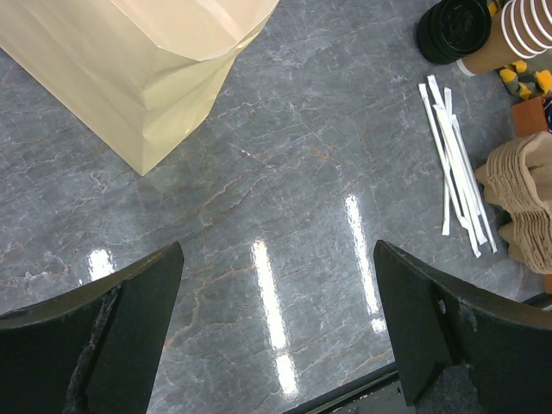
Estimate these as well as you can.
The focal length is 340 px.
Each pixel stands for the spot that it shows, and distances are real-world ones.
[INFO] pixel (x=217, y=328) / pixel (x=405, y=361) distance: 0.307 m
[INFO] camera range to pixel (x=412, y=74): 0.527 m
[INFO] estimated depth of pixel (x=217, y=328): 0.385 m
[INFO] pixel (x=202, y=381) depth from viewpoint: 0.373 m
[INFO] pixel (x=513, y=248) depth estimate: 0.553 m
